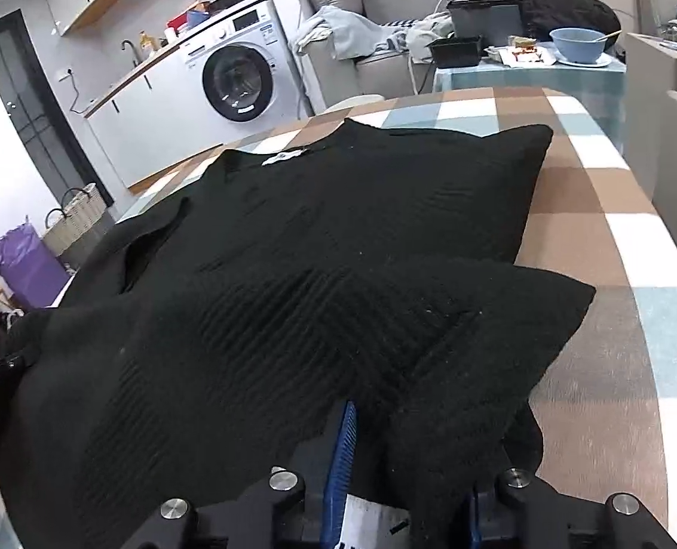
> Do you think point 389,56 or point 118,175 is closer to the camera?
Point 389,56
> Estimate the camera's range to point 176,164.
2.723 metres
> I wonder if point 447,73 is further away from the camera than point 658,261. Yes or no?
Yes
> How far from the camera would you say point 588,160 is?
0.244 metres
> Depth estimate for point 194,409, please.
0.158 metres
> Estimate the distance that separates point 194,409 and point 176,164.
3.028 metres
